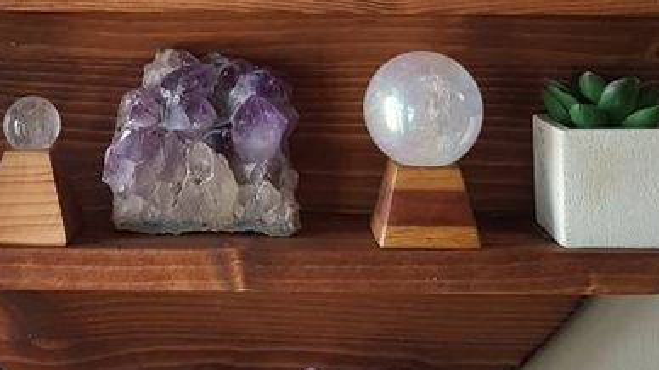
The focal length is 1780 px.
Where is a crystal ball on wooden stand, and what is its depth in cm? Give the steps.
Position in the image: (423, 150)
Opposite edges: (422, 51), (425, 246)
Size in the image = √((425 - 422)² + (246 - 51)²) = 195 px
Physical size ≈ 9.0 cm
Distance = focal length · physical size / size in the image = 1780 · 9.0 / 195 = 82.2 cm
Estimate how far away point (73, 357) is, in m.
0.894
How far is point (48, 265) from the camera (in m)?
0.813
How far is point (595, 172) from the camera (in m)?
0.808
